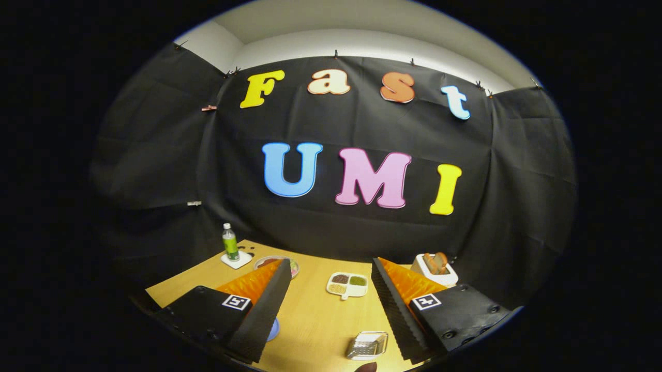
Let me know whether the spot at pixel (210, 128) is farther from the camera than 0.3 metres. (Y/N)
Y
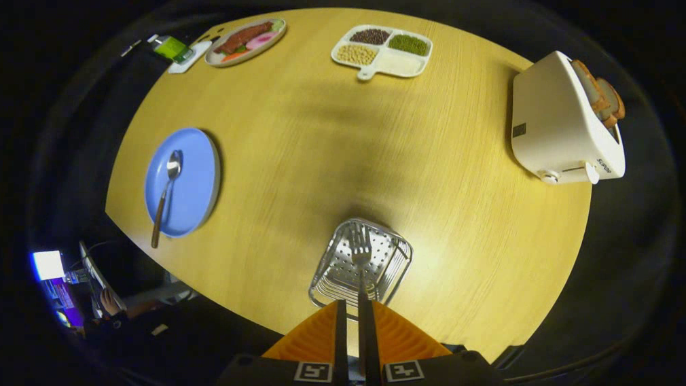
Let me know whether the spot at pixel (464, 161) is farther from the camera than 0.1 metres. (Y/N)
Y
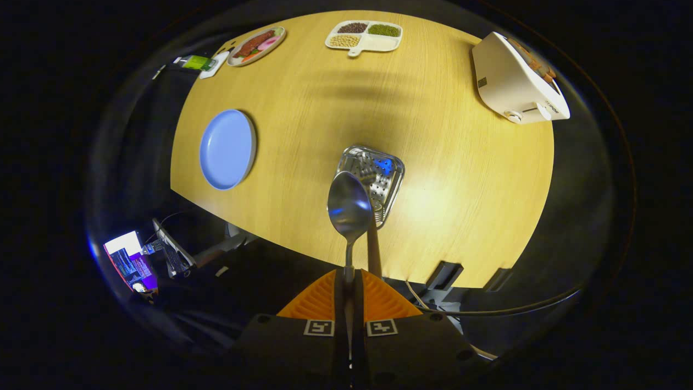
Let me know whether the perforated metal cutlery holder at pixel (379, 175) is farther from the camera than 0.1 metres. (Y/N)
Y
